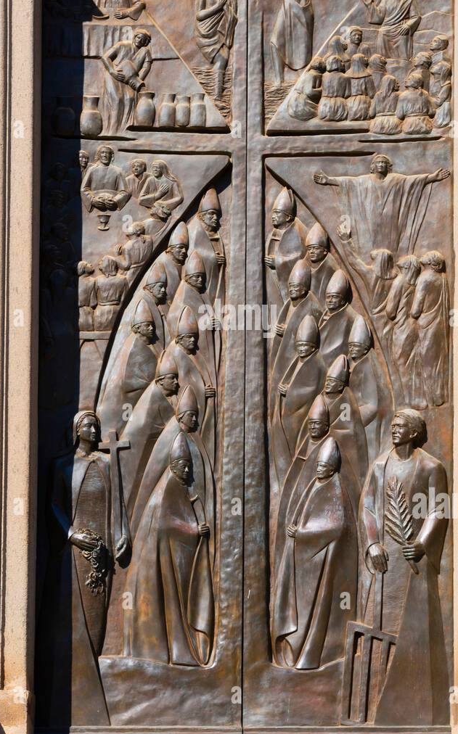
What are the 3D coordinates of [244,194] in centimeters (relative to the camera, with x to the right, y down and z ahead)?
(9, -98, 1116)

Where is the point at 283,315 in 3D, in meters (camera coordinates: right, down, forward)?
(0.31, -0.29, 11.04)

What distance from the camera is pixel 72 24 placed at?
37.0 ft

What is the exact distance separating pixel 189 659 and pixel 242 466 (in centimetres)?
110

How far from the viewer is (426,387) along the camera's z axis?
35.8 ft

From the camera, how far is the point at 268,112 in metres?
11.2

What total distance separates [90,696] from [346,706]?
1399 millimetres

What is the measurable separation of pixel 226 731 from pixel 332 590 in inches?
37.6

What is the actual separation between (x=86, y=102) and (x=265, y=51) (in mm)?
1074

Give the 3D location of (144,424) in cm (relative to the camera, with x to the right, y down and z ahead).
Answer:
(-47, 32, 1093)

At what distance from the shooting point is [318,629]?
10.7 meters

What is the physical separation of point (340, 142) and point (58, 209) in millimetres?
1652

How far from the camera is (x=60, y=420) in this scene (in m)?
11.0

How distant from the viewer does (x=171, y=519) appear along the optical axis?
10844mm

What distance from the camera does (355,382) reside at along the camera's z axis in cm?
1096

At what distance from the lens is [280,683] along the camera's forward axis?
10731 mm

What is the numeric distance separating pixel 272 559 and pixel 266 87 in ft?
8.87

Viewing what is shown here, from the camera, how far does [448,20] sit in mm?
11207
